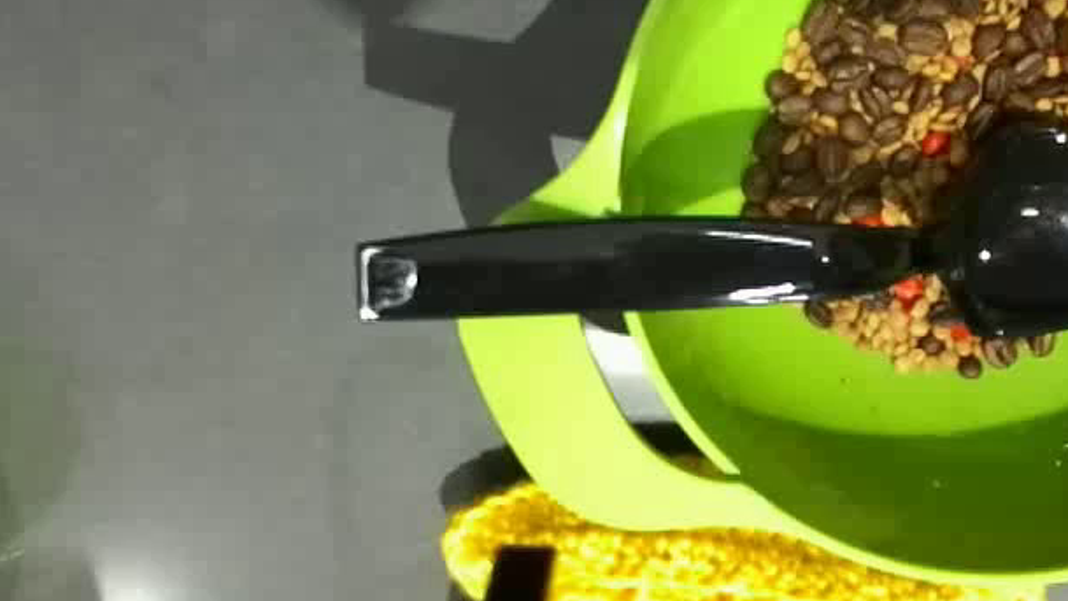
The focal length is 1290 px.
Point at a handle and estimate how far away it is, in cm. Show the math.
Pixel: (642, 263)
Edges: (635, 220), (638, 309)
Size in the image = √((638 − 635)² + (309 − 220)²) = 89 px
Physical size ≈ 1.9 cm
Distance = focal length × physical size ÷ size in the image = 1290 × 1.9 ÷ 89 = 27.5 cm
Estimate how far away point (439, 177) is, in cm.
37.0
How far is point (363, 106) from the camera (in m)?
0.363
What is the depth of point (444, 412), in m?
0.398
